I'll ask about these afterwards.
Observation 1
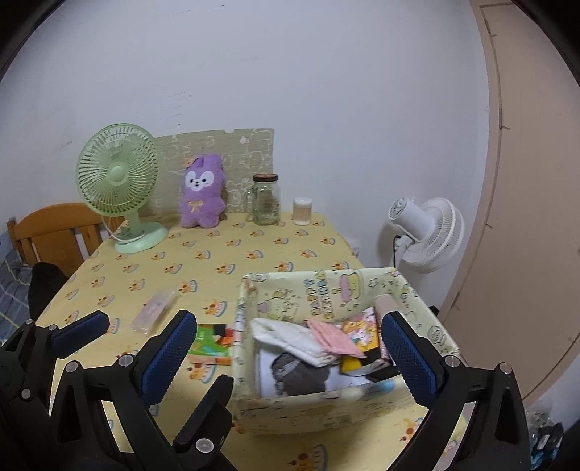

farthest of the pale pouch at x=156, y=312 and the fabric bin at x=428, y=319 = the pale pouch
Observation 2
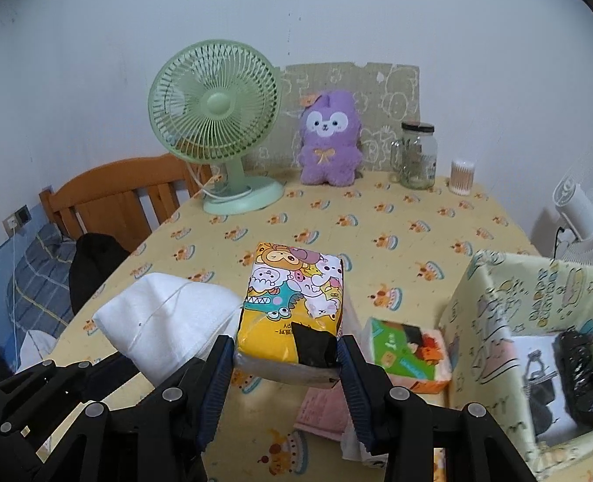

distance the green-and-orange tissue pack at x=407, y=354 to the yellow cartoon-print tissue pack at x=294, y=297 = 119 millimetres
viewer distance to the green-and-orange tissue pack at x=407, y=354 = 180 millimetres
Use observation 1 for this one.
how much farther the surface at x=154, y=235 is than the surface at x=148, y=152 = 137 millimetres
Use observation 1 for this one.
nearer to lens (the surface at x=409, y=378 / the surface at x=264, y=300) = the surface at x=409, y=378
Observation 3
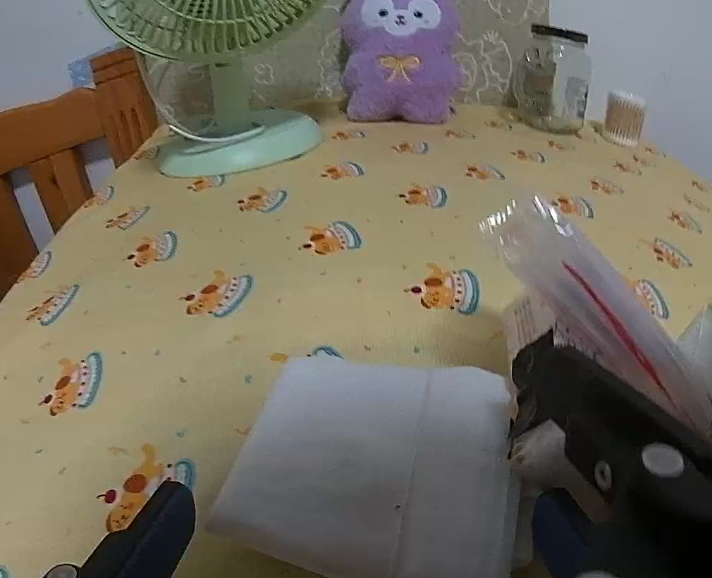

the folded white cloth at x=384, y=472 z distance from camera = 112 millimetres
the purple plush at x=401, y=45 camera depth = 444 millimetres
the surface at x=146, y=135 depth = 548 millimetres
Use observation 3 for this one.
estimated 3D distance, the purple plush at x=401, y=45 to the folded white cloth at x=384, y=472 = 473 millimetres
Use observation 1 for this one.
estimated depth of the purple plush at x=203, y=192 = 593 millimetres
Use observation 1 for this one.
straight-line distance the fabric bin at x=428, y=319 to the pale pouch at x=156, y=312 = 365 millimetres
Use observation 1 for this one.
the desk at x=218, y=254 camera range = 496 millimetres
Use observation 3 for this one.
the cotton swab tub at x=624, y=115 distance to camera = 470 millimetres
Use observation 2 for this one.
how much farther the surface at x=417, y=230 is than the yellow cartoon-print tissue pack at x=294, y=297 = 271 millimetres
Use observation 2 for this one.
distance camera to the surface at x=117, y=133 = 696 millimetres
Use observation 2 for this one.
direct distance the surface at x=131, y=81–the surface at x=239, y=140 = 536 millimetres
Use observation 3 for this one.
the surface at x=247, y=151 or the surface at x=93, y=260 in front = the surface at x=93, y=260
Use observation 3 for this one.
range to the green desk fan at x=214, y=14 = 268 millimetres
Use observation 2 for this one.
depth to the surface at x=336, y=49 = 519 millimetres
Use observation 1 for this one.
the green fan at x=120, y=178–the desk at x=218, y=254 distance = 293 millimetres
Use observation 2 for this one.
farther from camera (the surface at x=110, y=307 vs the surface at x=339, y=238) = the surface at x=339, y=238
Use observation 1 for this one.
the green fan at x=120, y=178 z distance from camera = 365 millimetres
